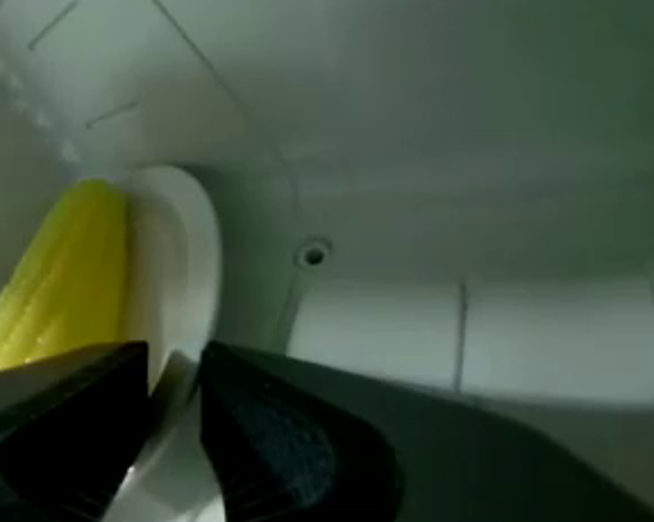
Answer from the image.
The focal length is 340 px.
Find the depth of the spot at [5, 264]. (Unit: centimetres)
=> about 15.2 cm
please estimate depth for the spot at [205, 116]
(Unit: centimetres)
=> about 14.2 cm
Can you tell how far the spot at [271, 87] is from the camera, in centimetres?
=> about 12.6 cm
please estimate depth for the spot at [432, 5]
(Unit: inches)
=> about 3.7 in
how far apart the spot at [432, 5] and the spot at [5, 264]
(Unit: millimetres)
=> about 256 mm
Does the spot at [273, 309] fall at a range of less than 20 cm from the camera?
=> yes
